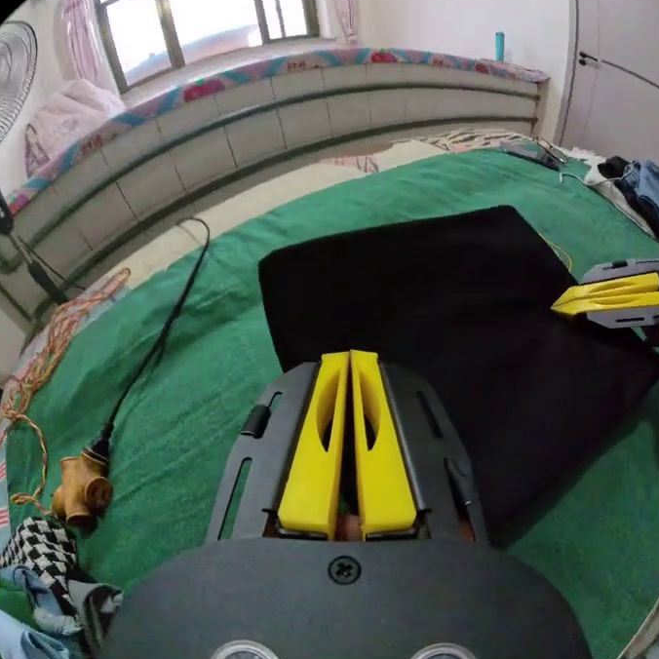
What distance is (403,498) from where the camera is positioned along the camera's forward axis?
0.200 feet

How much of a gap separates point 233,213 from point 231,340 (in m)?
0.390

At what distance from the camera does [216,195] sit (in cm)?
112.1

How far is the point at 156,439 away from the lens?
274 mm

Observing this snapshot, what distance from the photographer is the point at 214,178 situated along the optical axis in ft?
3.522

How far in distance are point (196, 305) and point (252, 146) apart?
1035mm

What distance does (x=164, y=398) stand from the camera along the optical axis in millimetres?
311

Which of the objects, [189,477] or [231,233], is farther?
[231,233]

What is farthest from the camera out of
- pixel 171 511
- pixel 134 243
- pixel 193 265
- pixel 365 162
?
pixel 134 243

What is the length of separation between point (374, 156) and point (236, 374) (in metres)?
0.725

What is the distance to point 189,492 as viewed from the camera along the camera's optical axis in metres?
0.227

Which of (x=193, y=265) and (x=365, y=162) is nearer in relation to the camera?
(x=193, y=265)

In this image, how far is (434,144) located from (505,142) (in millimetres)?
277

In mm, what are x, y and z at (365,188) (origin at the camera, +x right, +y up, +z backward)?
(69, 295, -532)

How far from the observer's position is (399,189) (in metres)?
0.518

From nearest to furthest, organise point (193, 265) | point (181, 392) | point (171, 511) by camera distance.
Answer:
point (171, 511), point (181, 392), point (193, 265)

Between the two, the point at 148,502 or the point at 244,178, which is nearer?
the point at 148,502

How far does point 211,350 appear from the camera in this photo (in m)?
0.347

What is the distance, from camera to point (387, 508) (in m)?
0.059

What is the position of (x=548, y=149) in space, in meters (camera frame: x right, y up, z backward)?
(0.780, 0.704, -0.693)

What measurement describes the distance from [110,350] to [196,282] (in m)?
0.182

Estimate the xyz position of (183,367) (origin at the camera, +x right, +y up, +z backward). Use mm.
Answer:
(-197, -46, -339)

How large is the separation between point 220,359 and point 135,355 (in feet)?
0.513
